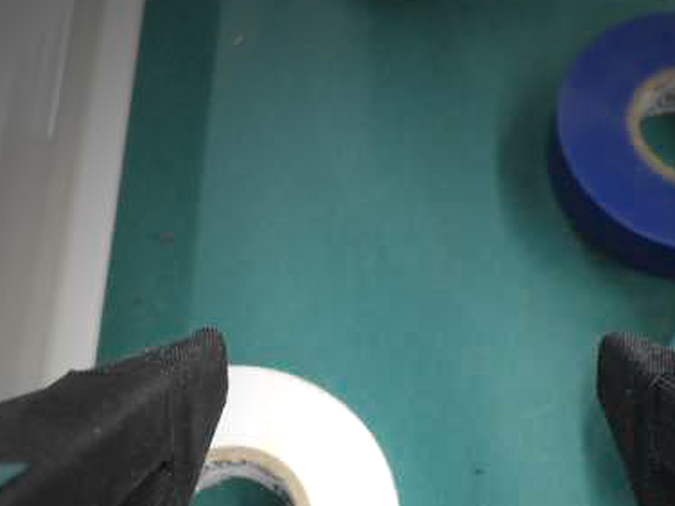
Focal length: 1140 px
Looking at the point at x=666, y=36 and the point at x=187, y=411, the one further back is the point at x=666, y=36.
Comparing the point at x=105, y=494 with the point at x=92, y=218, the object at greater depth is the point at x=92, y=218.
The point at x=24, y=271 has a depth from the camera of 30 cm.
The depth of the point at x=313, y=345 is 29 cm.
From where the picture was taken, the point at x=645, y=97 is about 31 cm away.
